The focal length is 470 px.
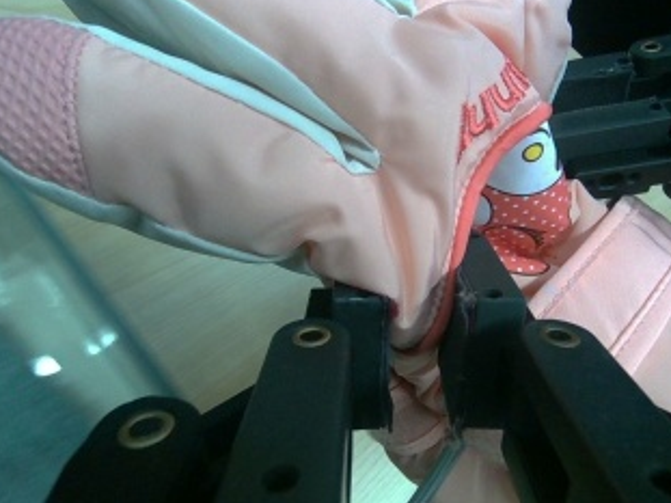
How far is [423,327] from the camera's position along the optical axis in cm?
9.1

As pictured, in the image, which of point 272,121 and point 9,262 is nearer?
point 272,121

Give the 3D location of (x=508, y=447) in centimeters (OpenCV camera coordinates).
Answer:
(2.9, 3.3, 7.8)

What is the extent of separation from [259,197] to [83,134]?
0.092ft

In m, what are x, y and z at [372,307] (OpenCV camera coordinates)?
(0.007, 0.010, 0.083)

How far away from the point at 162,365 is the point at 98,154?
8.26 inches

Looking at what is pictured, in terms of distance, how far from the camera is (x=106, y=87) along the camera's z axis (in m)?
0.073

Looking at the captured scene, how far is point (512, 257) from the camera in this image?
0.375 feet

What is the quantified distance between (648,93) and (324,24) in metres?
0.107

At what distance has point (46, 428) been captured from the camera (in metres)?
0.236

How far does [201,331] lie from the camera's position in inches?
10.82

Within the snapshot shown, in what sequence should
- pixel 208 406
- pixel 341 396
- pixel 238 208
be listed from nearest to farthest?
pixel 341 396, pixel 238 208, pixel 208 406

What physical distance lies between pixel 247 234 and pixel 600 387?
60mm

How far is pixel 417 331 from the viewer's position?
0.299 ft

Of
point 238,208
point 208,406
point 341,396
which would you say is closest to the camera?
point 341,396

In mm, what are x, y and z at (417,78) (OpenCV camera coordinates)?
(14, -30, 81)

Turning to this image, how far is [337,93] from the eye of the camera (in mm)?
80

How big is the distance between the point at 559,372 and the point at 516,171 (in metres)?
0.051

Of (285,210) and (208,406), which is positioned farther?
(208,406)

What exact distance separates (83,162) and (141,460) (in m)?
0.047

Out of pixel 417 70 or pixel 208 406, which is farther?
pixel 208 406

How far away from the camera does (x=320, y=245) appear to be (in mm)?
84

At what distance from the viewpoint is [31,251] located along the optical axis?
10.68 inches
